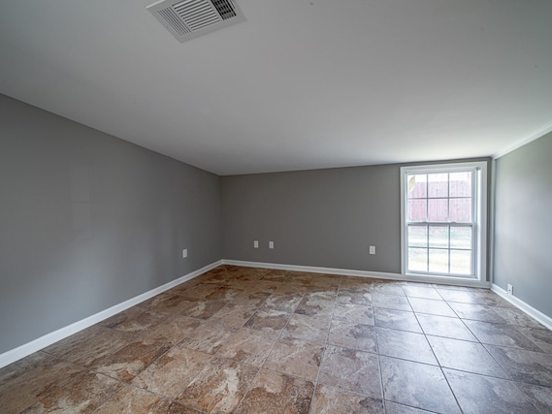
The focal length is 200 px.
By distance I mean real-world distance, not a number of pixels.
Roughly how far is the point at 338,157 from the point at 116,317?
3408mm

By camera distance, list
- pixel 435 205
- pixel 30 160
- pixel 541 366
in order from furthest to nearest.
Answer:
pixel 435 205 → pixel 30 160 → pixel 541 366

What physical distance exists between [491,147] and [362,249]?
217cm

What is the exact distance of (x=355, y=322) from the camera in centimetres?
208

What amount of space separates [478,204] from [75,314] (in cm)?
518

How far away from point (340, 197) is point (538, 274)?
2.40m

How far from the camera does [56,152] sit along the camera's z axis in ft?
6.46

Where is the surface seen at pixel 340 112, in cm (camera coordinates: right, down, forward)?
(57, -81, 172)

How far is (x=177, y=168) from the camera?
328 centimetres

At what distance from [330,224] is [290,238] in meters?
0.80

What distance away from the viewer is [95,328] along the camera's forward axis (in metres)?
2.12

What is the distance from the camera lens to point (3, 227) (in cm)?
166

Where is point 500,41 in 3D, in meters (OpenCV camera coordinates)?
(1.10, -0.82, 0.95)

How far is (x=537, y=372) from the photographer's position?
1383mm

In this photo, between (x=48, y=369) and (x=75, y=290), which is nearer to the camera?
(x=48, y=369)

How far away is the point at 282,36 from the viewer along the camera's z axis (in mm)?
1019

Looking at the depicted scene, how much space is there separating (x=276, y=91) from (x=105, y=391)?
2.36 meters

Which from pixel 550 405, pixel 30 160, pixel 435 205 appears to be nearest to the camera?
pixel 550 405

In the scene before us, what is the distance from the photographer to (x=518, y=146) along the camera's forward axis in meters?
2.27

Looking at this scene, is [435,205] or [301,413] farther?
[435,205]

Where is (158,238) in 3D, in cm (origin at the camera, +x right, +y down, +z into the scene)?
(-167, 44, 296)

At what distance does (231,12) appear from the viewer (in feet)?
3.00

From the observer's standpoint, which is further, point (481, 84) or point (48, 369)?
point (48, 369)
